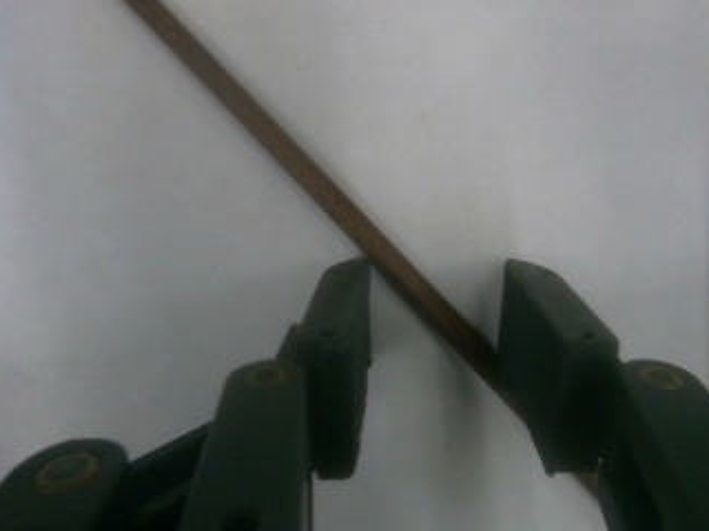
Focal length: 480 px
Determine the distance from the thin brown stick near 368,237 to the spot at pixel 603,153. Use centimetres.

About 6 centimetres

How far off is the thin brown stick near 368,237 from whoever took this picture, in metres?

About 0.11 metres

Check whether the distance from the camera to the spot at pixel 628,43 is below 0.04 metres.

No

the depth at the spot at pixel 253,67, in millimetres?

About 103 millimetres

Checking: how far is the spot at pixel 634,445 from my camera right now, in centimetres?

About 5 centimetres

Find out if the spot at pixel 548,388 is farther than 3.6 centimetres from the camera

Yes

